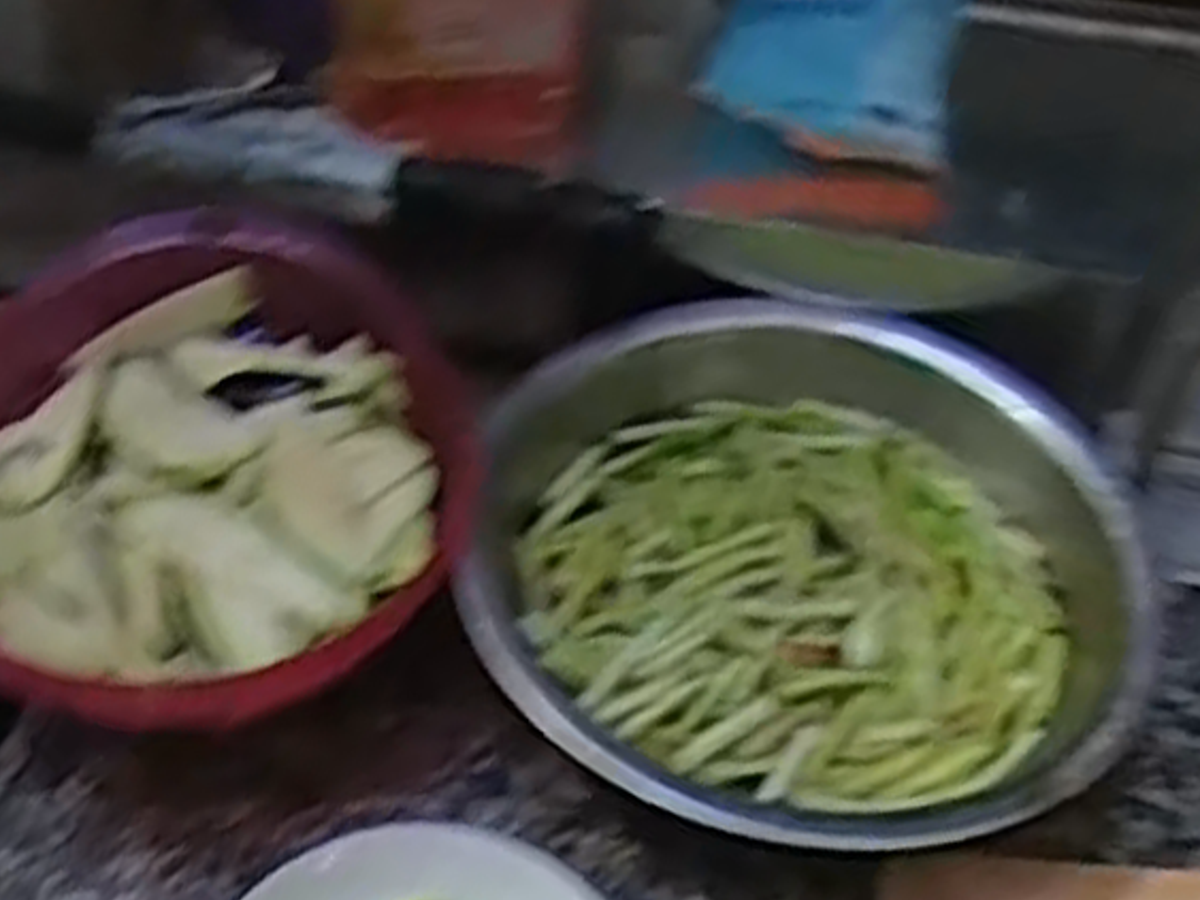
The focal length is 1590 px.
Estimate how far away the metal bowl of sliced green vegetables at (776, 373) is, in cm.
67.3
